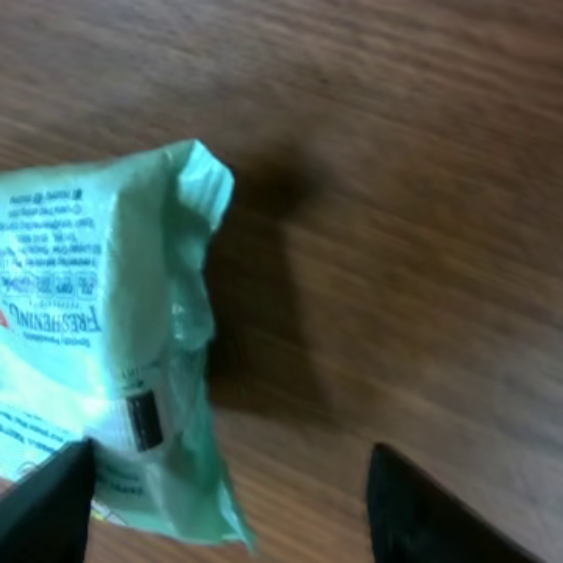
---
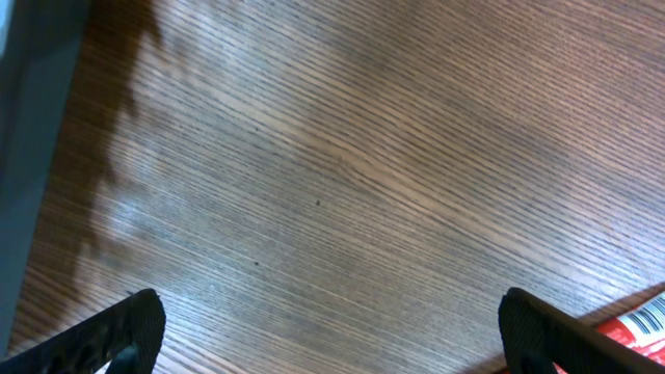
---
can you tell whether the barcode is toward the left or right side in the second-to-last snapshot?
left
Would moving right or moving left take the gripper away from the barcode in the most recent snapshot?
left
